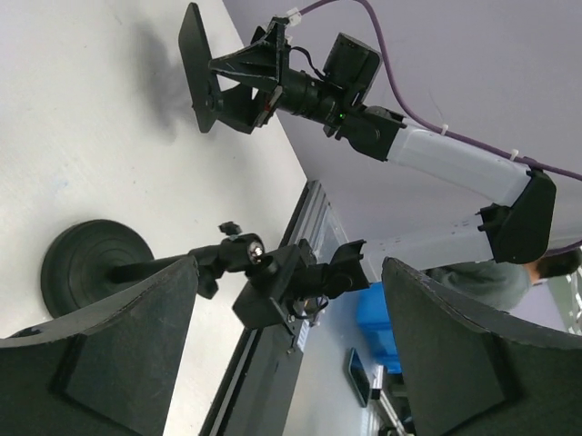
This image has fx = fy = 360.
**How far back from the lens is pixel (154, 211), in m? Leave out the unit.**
0.414

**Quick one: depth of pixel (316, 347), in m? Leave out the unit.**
0.714

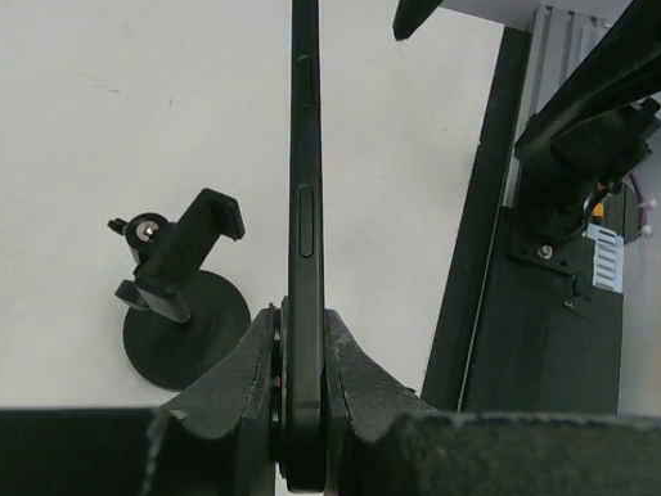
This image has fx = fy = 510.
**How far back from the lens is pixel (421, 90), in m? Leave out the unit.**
0.611

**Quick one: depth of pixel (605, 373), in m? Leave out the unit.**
0.460

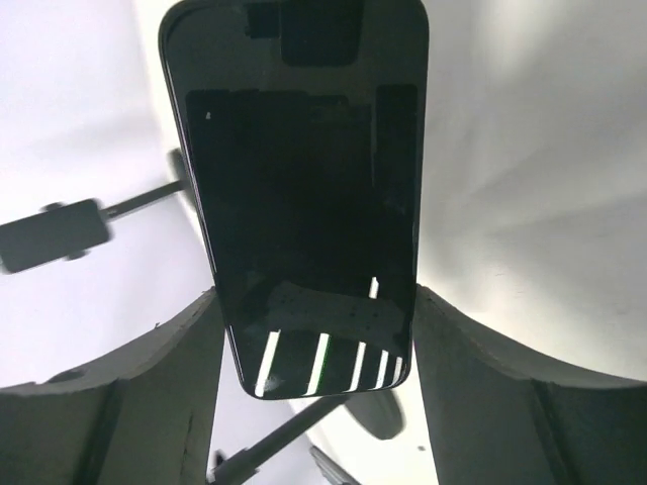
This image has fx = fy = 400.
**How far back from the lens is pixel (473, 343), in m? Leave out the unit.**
0.089

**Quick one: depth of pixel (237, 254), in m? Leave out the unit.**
0.129

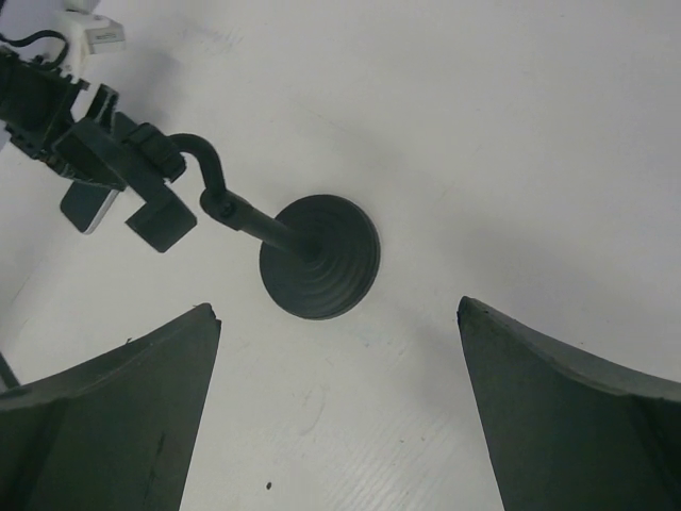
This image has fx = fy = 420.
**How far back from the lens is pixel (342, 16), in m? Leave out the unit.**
0.424

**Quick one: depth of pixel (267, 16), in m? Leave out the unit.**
0.461

